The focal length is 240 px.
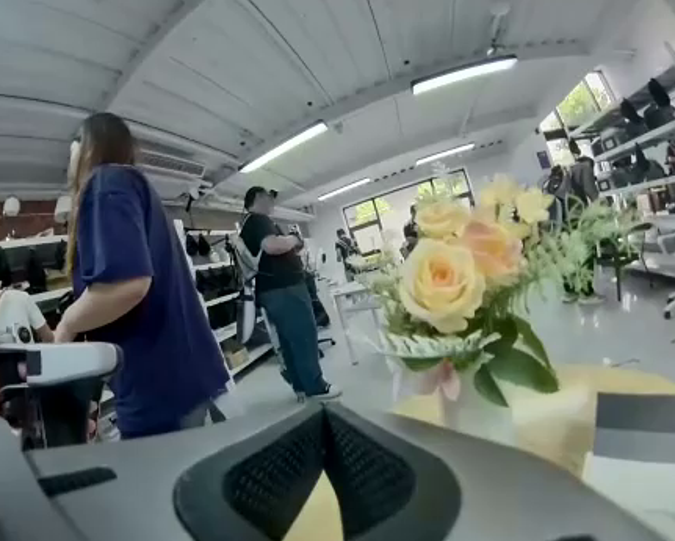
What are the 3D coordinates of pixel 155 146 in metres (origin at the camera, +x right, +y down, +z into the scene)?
(-2.014, -1.441, 2.122)

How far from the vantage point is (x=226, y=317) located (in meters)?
2.599

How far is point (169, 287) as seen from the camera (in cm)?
47.5

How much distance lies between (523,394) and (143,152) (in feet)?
10.306

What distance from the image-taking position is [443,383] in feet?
0.480

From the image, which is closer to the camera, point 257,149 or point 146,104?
point 146,104

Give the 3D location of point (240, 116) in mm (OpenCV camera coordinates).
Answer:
(-1057, -1733, 2306)

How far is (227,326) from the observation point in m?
2.616

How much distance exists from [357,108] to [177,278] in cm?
283.6

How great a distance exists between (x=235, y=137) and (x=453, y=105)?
123.51 inches

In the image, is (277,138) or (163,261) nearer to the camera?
(163,261)

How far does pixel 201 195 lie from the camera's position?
302.1cm

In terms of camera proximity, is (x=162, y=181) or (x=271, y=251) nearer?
(x=271, y=251)

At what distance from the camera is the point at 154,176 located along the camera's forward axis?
87.90 inches

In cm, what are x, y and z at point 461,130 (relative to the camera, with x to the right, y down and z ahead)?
(218.5, -249.0, 367.7)

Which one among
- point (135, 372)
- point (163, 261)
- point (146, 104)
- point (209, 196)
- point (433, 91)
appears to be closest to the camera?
point (135, 372)

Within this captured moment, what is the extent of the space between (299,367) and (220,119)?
8.679 ft

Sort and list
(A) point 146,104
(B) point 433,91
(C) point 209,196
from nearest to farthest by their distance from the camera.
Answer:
(A) point 146,104, (B) point 433,91, (C) point 209,196

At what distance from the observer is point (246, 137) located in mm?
2712

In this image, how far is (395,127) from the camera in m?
3.487

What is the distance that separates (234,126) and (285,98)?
0.683m

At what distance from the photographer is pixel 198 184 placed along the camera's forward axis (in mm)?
2848

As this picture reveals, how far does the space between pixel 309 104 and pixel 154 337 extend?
2932 mm
